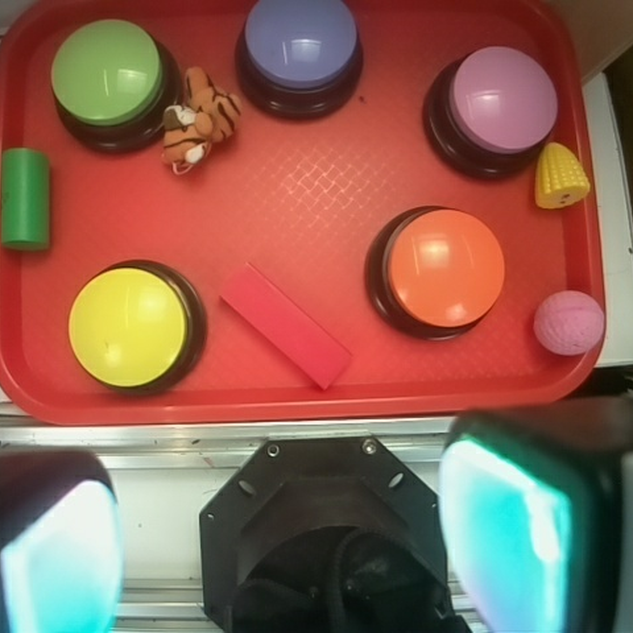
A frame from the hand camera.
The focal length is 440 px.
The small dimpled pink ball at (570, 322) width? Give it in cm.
4.2
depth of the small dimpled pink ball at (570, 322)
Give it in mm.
260
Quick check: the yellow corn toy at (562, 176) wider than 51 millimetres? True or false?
False.
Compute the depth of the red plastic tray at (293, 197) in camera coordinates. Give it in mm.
297
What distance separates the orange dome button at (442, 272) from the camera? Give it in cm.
26.1
